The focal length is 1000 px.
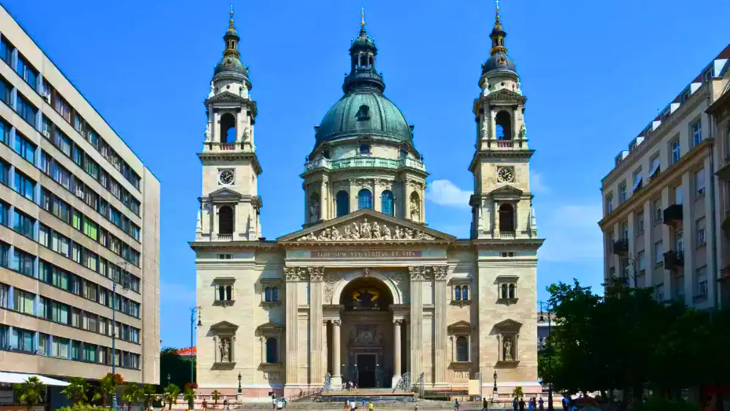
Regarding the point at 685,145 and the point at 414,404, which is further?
the point at 414,404

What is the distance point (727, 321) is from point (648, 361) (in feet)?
19.7

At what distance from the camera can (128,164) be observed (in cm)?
7269

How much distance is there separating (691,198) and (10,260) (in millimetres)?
33649

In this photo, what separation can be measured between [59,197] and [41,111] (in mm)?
5461

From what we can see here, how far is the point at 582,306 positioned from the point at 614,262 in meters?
15.6

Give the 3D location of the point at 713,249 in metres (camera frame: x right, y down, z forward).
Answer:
(16.25, 2.07, 46.50)

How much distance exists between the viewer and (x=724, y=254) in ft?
148

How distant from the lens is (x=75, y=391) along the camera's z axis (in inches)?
1976

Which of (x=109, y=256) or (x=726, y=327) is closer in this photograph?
(x=726, y=327)

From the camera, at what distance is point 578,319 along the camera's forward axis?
174 ft

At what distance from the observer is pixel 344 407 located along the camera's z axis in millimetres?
69875

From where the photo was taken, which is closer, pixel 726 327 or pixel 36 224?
pixel 726 327

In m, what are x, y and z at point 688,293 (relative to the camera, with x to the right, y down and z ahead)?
(16.48, 4.47, 50.88)

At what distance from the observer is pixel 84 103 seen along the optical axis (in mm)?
61938

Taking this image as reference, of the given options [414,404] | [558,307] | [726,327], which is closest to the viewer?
[726,327]

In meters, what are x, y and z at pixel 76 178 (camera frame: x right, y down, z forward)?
(-17.23, -1.60, 59.56)

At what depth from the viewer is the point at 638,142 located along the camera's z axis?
212ft

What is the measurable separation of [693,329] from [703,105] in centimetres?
1227

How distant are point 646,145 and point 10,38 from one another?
118ft

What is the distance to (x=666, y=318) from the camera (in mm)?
48062

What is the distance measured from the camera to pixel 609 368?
165 ft

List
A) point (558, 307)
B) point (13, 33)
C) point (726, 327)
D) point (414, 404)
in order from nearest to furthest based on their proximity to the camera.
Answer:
point (726, 327), point (13, 33), point (558, 307), point (414, 404)
